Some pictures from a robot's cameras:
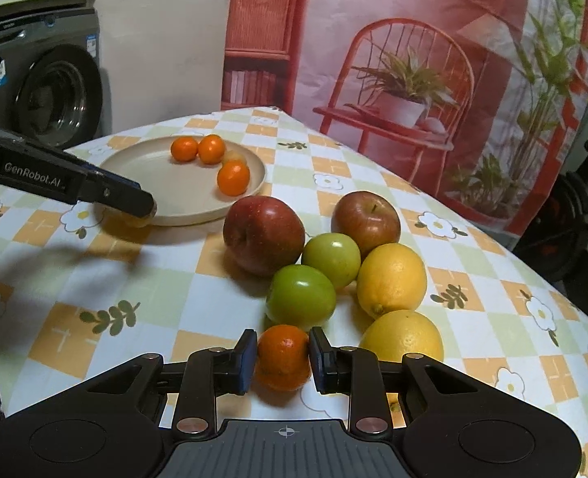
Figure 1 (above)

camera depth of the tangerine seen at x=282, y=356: 12.5 centimetres
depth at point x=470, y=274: 30.9 centimetres
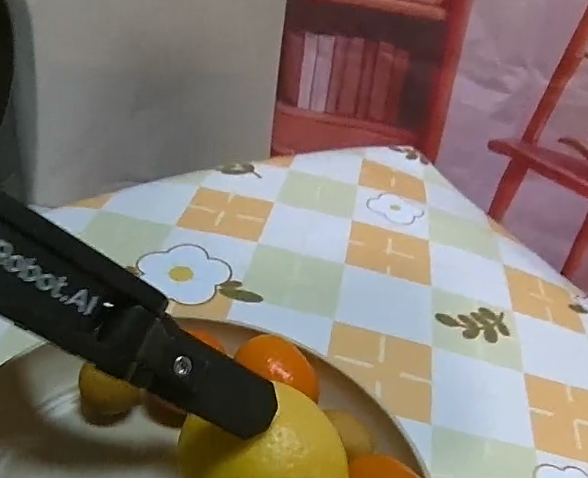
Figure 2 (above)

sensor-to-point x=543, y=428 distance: 26.9 centimetres
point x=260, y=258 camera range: 35.6 centimetres
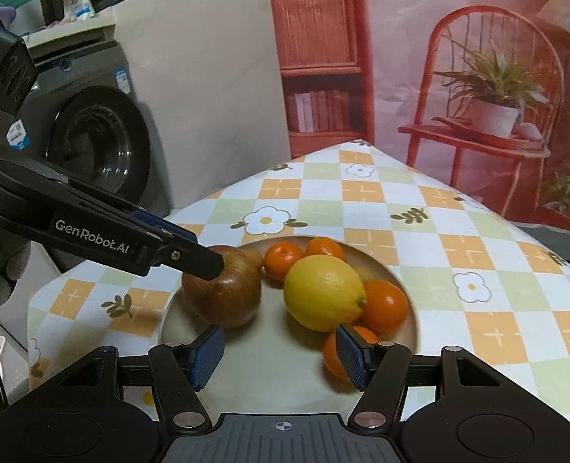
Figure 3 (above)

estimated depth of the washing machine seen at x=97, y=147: 97.3 centimetres
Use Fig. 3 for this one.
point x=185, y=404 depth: 5.9 centimetres
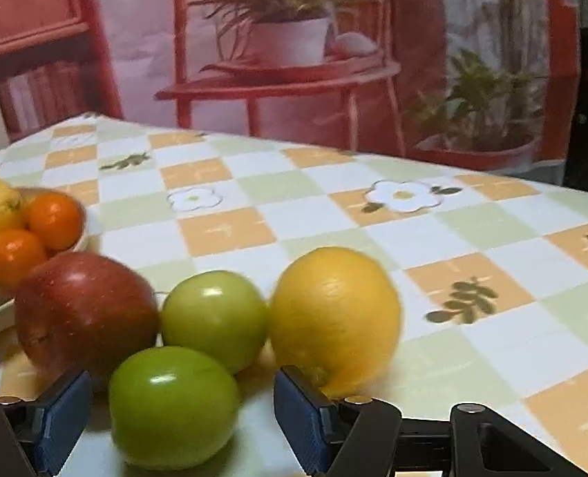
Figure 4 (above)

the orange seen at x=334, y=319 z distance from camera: 18.9 centimetres
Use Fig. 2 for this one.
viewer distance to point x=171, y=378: 13.5 centimetres
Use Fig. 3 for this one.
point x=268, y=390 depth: 19.9 centimetres
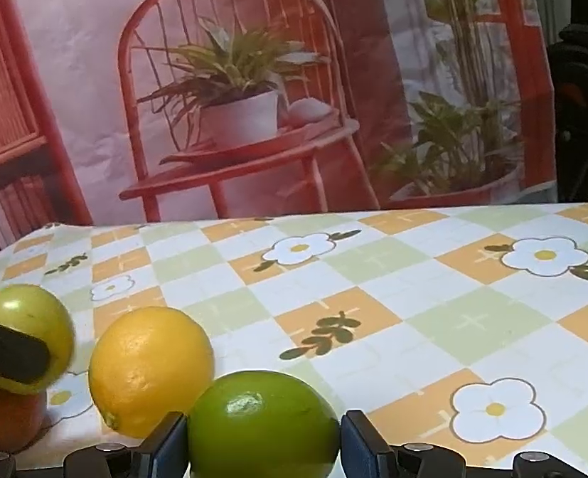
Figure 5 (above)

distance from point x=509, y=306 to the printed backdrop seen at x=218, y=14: 80.5 centimetres
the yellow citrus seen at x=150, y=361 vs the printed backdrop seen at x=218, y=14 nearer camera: the yellow citrus
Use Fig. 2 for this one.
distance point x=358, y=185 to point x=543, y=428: 24.7 centimetres
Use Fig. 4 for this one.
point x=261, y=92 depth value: 91.8 centimetres
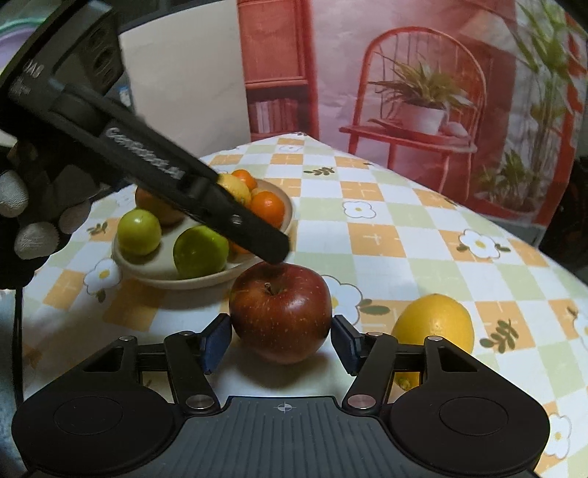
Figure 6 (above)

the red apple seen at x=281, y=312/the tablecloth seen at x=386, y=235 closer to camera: the red apple
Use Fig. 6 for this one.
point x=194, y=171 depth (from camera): 10.1 centimetres
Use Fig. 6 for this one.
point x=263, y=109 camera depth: 73.8 centimetres
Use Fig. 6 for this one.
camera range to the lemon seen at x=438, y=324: 13.4 centimetres
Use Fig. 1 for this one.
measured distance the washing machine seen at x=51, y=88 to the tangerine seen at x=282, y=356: 136.7 centimetres
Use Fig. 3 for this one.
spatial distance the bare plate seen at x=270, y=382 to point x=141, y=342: 12.6 centimetres
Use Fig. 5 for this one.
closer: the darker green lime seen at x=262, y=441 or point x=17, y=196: the darker green lime seen at x=262, y=441
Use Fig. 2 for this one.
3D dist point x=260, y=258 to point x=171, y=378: 22.2 centimetres
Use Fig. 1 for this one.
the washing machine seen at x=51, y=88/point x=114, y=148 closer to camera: point x=114, y=148
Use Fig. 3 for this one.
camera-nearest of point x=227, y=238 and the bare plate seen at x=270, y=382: the bare plate seen at x=270, y=382
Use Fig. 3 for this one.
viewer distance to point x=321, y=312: 20.1 centimetres
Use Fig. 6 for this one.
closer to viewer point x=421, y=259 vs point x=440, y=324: point x=440, y=324
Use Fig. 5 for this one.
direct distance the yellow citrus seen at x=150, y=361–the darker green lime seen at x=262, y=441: 10.4 centimetres
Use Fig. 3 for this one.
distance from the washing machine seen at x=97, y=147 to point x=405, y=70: 105.0 centimetres
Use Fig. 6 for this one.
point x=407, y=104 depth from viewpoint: 65.9 centimetres
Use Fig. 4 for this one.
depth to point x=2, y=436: 7.0 centimetres
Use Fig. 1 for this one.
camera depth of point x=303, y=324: 19.2 centimetres
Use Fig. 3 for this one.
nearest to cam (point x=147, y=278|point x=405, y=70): point x=147, y=278
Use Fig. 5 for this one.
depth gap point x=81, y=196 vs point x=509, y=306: 64.1 centimetres
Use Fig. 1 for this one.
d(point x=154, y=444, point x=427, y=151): 104.4 centimetres
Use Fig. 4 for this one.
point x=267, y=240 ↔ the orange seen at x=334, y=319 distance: 14.8 centimetres
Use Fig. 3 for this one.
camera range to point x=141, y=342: 24.3 centimetres
